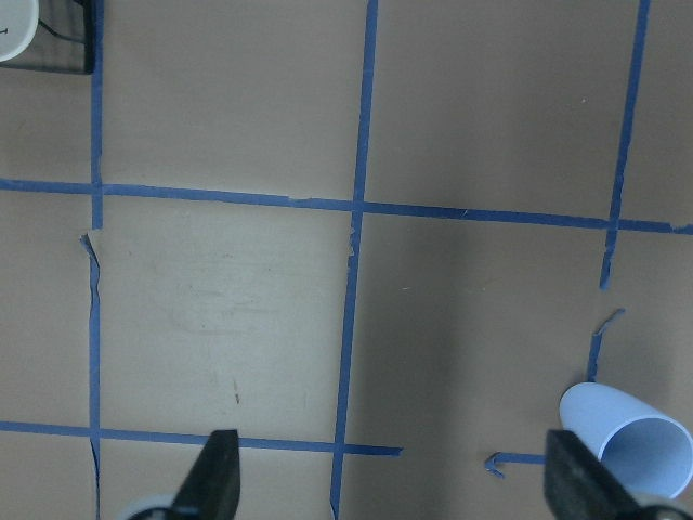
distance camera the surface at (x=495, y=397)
49.0 cm.
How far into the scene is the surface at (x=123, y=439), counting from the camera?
49.0 cm.
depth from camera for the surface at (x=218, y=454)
13.0 cm.
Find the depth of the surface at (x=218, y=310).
47.4 cm.
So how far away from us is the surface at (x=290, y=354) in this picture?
48.1 cm.
